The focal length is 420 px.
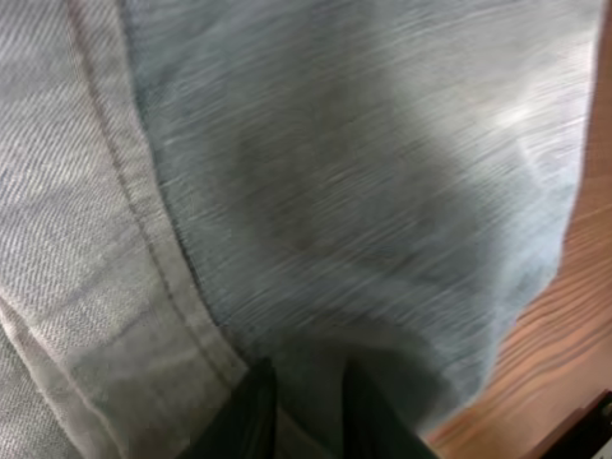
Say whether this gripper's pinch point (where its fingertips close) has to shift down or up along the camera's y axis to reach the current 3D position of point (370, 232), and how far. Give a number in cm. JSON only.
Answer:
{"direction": "up", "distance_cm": 3.3}

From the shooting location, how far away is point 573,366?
13.91 inches

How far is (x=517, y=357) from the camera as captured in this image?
291 millimetres

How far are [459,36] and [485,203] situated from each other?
59mm

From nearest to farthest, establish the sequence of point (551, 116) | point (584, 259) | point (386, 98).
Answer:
point (386, 98) < point (551, 116) < point (584, 259)

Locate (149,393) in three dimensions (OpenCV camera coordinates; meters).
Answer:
(-0.037, 0.039, 0.098)

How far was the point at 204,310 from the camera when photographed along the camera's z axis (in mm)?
102

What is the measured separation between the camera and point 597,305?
0.350 m

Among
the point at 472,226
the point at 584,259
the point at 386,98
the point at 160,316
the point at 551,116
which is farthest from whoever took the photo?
the point at 584,259

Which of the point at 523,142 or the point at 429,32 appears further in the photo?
the point at 523,142

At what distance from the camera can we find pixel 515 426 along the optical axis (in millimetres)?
315

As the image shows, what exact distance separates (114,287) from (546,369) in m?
0.344

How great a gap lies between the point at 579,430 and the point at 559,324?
154mm

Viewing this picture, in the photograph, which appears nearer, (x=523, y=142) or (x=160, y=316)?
(x=160, y=316)

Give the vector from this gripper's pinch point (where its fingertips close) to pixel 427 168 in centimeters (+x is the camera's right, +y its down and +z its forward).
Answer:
(4.0, -5.4, 4.3)

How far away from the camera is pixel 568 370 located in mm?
348

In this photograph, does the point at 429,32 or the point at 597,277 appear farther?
the point at 597,277

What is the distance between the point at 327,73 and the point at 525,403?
316 millimetres

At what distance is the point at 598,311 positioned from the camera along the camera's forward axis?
0.355 metres

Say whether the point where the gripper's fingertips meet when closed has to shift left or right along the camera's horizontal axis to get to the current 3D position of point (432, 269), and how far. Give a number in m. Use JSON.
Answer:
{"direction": "right", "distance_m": 0.042}

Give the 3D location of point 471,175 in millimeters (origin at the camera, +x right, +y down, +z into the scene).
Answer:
(60, -20, 148)

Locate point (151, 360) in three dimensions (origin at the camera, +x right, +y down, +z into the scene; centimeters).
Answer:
(-3.6, 3.0, 9.7)

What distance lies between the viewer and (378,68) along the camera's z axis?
12.1cm

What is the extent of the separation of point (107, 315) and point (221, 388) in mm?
34

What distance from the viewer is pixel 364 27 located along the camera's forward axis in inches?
4.51

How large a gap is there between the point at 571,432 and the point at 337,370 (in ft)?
1.285

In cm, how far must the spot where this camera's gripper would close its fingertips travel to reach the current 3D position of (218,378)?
2.5
